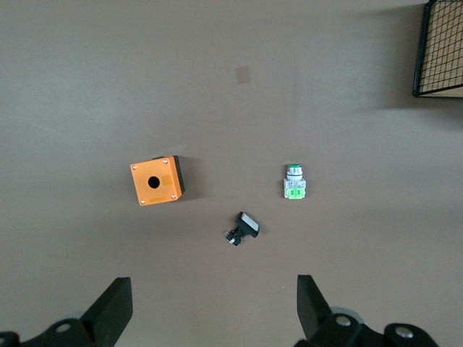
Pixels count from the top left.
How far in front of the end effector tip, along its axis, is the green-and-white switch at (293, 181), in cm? 36.3 cm
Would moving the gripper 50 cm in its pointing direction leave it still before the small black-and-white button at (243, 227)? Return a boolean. false
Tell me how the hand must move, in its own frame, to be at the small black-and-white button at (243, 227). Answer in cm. right 2.8 cm, down 6.6 cm, forward 36.5 cm
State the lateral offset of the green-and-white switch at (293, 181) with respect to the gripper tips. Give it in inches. right 4.8 in
